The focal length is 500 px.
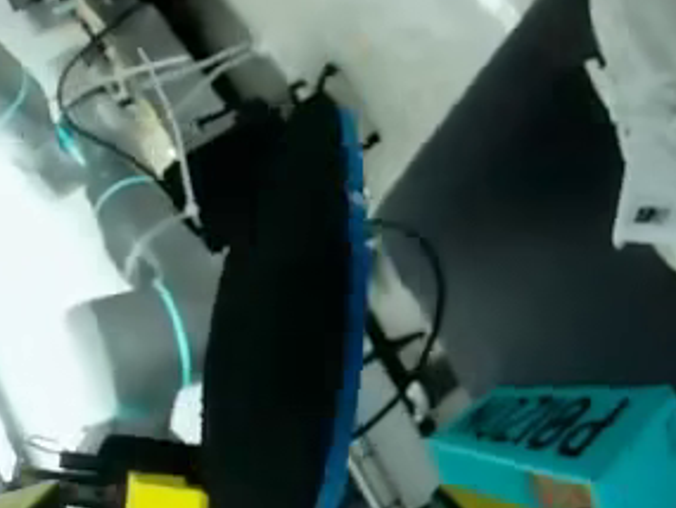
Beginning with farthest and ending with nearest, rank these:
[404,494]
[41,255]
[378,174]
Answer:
[404,494], [41,255], [378,174]

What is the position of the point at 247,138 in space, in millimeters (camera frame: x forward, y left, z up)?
(2097, 375, 500)

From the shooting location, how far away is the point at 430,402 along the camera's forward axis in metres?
2.620

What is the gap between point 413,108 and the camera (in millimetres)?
1912

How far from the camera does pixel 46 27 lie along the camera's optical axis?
10.463 feet

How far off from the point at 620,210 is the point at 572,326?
1.111 ft

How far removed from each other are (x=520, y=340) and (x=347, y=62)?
1.745m

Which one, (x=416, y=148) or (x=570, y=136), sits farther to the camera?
(x=416, y=148)

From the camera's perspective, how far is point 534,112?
480mm

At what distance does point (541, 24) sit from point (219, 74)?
3.343 metres

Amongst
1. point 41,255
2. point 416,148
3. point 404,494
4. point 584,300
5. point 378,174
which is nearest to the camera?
point 584,300

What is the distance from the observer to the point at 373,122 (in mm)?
2230

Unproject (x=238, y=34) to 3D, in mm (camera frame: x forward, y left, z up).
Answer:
(2908, 574, 1397)

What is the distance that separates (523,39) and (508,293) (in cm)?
35.0

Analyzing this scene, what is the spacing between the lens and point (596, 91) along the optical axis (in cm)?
39.7

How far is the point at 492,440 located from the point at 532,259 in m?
0.237

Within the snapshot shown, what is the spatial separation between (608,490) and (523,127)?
14.64 inches

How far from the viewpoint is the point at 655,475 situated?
407mm

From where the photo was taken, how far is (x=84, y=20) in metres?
3.152

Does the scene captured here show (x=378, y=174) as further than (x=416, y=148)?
Yes

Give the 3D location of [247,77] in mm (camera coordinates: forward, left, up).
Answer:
(3131, 556, 1175)

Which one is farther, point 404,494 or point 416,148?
point 404,494

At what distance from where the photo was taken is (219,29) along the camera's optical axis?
10.168 feet
